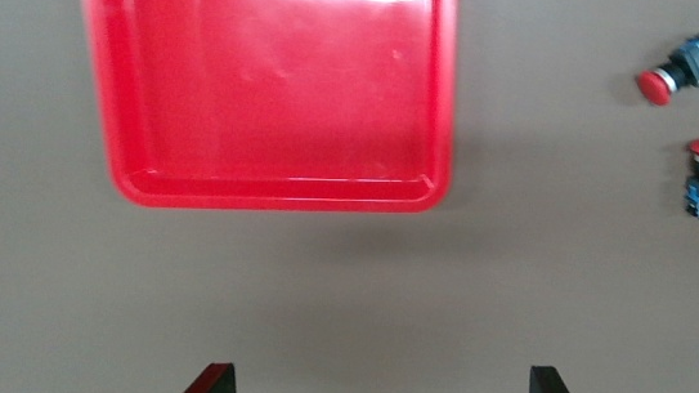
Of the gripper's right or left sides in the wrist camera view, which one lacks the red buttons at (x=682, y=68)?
Left
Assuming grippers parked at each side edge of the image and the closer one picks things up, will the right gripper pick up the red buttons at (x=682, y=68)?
Yes
